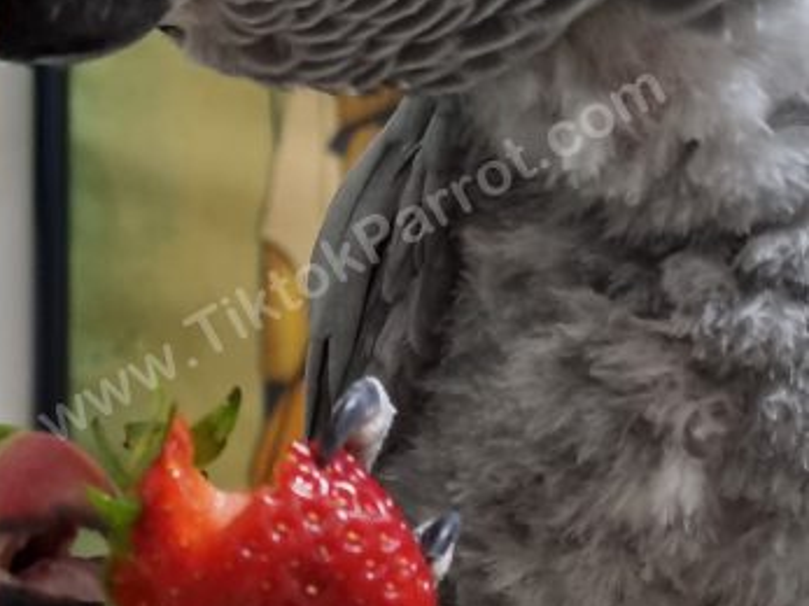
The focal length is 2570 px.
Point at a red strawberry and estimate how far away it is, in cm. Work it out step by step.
Position in the image: (273, 574)
Endpoints: (115, 555), (434, 597)
Size in the image = √((434 − 115)² + (597 − 555)²) = 322 px
Actual size ≈ 3.6 cm
Distance = focal length × actual size / size in the image = 2570 × 3.6 / 322 = 28.7 cm
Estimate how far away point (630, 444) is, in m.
0.357
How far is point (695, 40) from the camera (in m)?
0.354
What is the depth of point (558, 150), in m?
0.362
